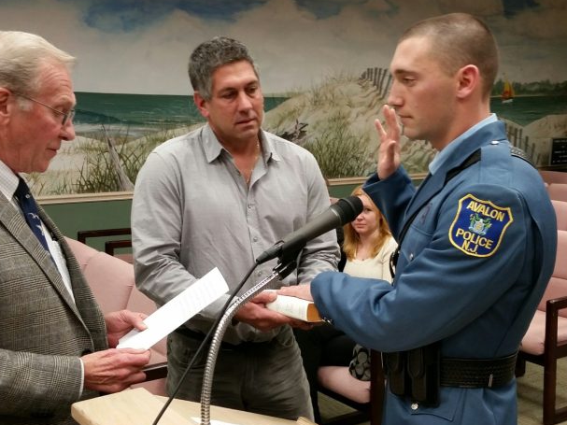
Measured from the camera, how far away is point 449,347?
4.41 ft

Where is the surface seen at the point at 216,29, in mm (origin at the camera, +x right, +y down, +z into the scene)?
(-636, -1735, 6641)

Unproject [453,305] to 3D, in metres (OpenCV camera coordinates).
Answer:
(0.31, 0.17, 1.24)

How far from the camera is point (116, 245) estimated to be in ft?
15.9

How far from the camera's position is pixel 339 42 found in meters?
7.54

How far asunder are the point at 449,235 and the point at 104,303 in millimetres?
2108

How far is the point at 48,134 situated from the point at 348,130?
6392 mm

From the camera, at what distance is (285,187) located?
1981 mm

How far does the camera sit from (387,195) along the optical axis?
159 cm

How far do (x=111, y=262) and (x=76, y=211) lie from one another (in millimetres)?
3024

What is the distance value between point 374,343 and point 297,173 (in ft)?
2.68

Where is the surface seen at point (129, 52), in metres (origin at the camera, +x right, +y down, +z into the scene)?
(-1.36, -1.41, 6.19)

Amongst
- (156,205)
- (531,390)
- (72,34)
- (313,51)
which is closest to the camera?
(156,205)

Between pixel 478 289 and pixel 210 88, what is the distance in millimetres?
960

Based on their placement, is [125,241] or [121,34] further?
[121,34]

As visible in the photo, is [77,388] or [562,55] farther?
[562,55]

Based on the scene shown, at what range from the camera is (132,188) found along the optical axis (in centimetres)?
626

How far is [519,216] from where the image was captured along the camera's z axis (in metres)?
1.24

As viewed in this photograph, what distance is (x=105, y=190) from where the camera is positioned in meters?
6.14

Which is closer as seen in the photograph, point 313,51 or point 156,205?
point 156,205

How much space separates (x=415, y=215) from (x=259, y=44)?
582 cm

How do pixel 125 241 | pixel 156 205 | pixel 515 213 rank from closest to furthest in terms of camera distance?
1. pixel 515 213
2. pixel 156 205
3. pixel 125 241

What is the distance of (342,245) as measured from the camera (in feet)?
13.1
